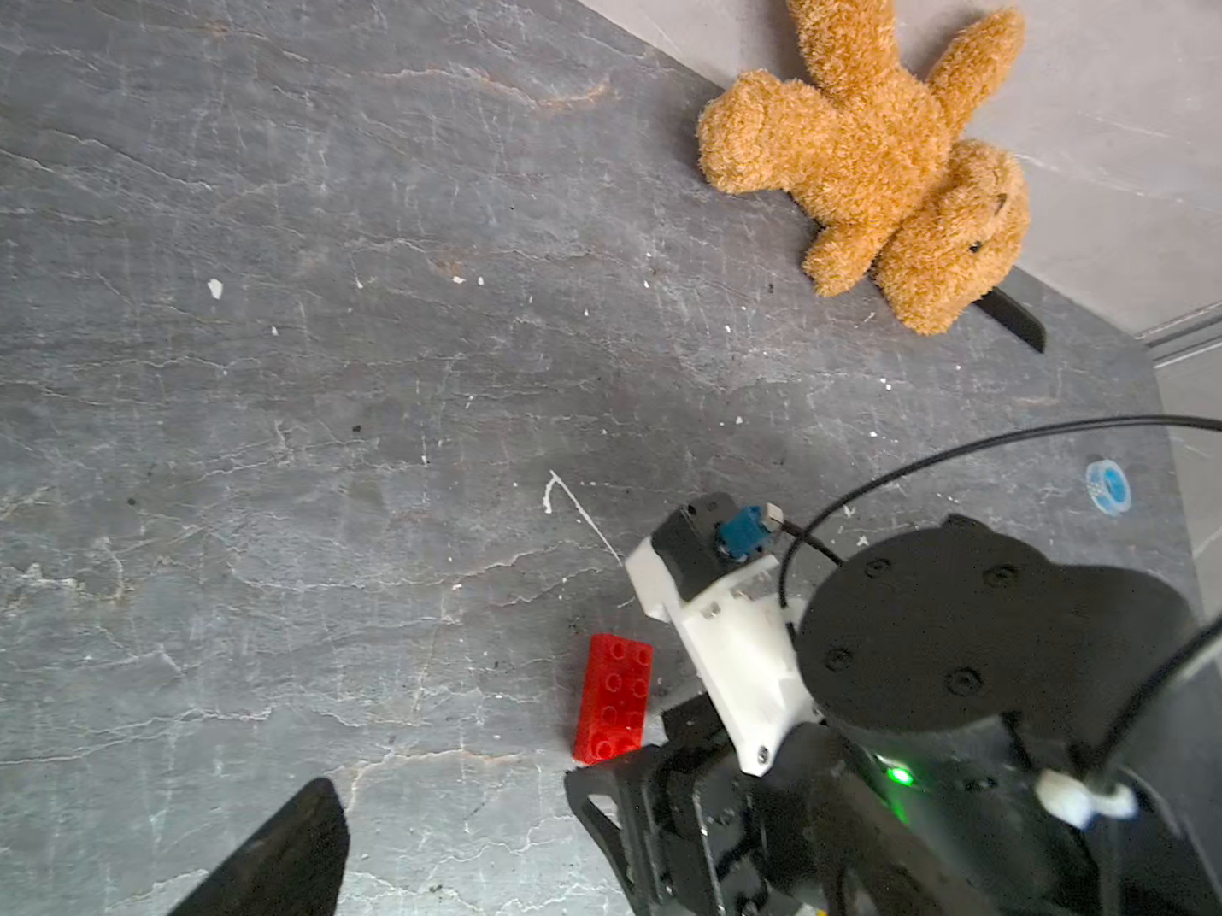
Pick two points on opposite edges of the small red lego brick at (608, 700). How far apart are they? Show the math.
Physical span ~ 3.6 cm
Edges: (582, 697), (646, 706)
Apparent span = sqrt((646 - 582)**2 + (706 - 697)**2) = 65 px
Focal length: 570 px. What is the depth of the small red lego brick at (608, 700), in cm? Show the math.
Depth = focal length * physical span / apparent span = 570 * 3.6 / 65 = 31.6 cm
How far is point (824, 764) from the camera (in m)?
0.190
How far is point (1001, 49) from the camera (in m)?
0.427
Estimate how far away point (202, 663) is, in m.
0.258
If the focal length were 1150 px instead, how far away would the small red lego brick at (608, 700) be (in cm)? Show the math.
Depth = focal length * physical span / apparent span = 1150 * 3.6 / 65 = 63.7 cm
